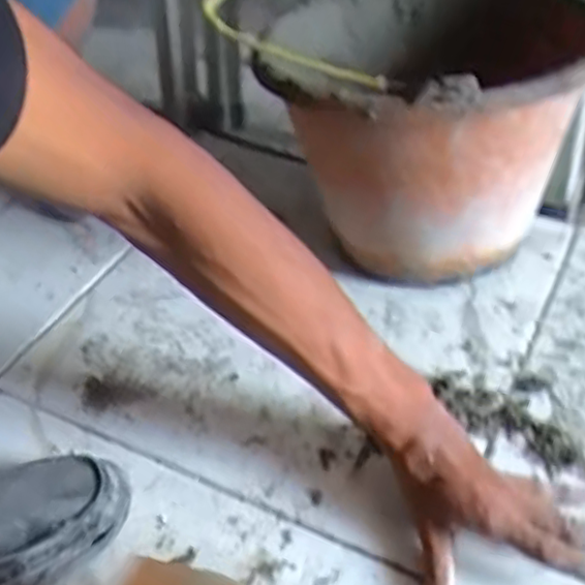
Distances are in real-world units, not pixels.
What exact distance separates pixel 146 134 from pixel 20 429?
0.321 metres

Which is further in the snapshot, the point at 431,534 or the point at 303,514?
the point at 303,514

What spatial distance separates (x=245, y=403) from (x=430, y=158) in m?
0.238

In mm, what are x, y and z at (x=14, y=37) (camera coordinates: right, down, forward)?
(-109, -100, 280)

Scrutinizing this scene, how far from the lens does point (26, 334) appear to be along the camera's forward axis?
0.637 metres

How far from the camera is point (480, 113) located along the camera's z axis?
18.14 inches

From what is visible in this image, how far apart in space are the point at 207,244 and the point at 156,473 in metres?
0.227

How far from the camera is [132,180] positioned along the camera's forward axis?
1.090ft

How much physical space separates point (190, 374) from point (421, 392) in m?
0.212

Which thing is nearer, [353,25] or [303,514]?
[303,514]

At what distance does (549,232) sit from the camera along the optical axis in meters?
0.657

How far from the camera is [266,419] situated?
21.07 inches

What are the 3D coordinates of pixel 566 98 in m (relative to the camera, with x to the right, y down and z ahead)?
(0.187, -0.132, 0.467)

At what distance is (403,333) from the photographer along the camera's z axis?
1.916 ft

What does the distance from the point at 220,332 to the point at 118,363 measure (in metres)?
0.092

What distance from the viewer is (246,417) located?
53.7 centimetres

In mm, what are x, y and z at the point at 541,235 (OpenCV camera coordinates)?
(241, -55, 658)

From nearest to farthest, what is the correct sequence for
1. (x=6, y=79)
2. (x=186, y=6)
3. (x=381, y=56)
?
(x=6, y=79)
(x=381, y=56)
(x=186, y=6)

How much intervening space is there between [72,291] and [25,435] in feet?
0.530

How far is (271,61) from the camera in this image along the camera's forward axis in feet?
1.695

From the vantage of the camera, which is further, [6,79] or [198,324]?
[198,324]

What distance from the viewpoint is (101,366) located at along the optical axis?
59.3cm

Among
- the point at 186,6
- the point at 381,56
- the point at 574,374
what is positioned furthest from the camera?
the point at 186,6
